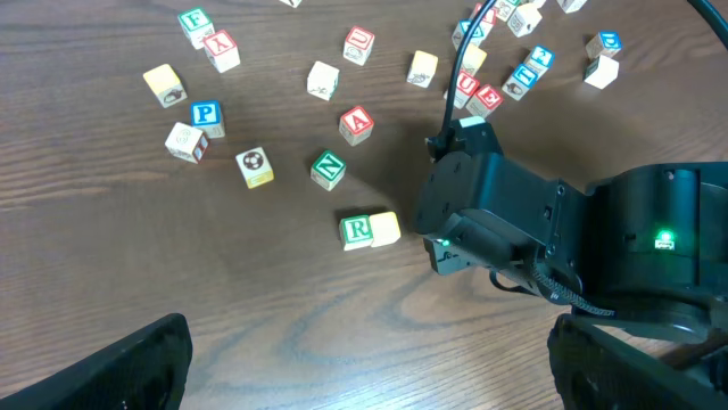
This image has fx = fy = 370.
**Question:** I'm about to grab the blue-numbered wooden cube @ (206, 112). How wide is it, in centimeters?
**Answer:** Looks like 3.2 centimeters.

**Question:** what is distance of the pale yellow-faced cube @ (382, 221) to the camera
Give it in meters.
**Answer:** Close to 0.403 meters.

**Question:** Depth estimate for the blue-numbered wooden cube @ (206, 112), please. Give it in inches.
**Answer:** About 15.9 inches from the camera.

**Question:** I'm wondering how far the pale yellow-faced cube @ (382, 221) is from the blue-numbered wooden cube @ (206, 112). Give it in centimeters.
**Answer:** Estimated: 22.7 centimeters.

